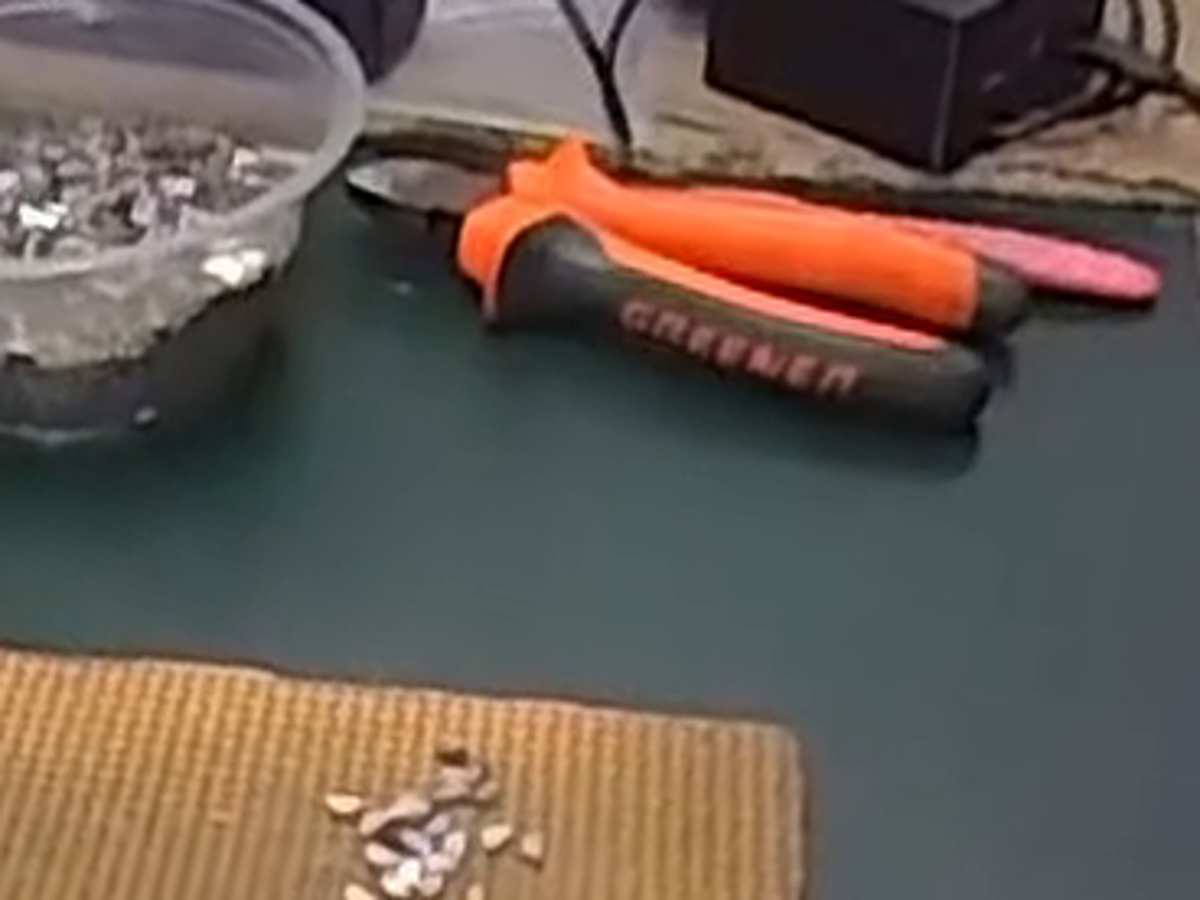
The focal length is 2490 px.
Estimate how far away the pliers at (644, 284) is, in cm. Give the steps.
Edge pixels: (345, 174), (1001, 340)
Real size across the line of sight ≈ 15.9 cm
Size in the image = sqrt((1001 - 345)^2 + (340 - 174)^2) = 677 px
Distance = focal length * real size / size in the image = 2490 * 15.9 / 677 = 58.5 cm
